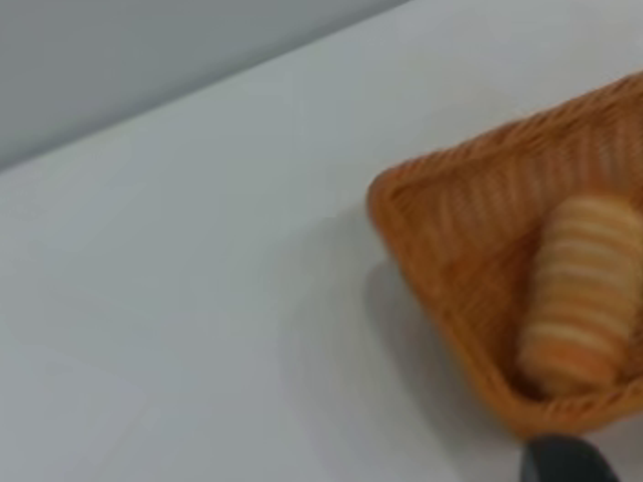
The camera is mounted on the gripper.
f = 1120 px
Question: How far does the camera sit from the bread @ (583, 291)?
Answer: The camera is 640 millimeters from the bread @ (583, 291).

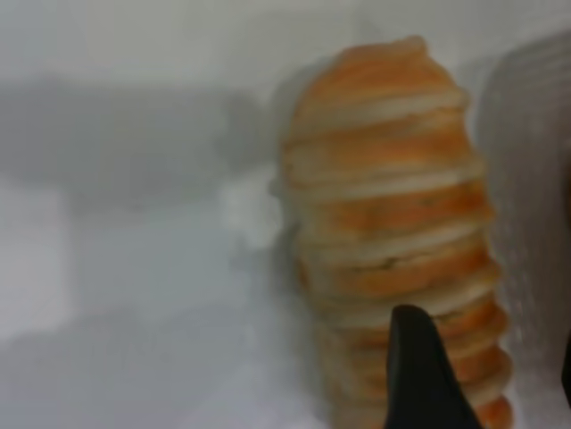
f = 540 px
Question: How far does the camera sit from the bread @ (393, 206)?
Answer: The camera is 166 millimeters from the bread @ (393, 206).

